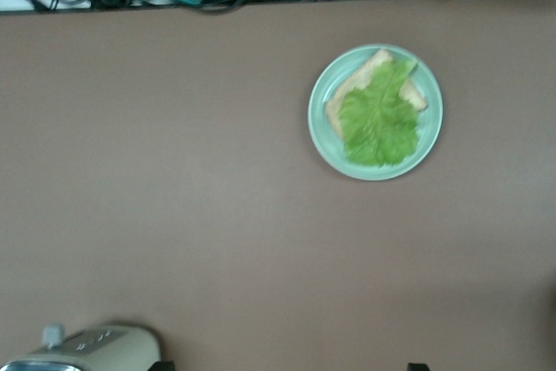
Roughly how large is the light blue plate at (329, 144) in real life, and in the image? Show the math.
True span ~ 20.6 cm
Edges: (375, 44), (375, 180)
Apparent span = 180 - 44 = 136 px
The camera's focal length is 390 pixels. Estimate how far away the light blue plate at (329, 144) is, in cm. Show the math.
Depth = focal length * true span / apparent span = 390 * 20.6 / 136 = 59.1 cm
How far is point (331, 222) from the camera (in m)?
0.63
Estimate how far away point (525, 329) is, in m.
0.62
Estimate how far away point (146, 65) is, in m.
0.65
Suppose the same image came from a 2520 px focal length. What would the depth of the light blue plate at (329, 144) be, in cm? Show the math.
Depth = focal length * true span / apparent span = 2520 * 20.6 / 136 = 381.7 cm
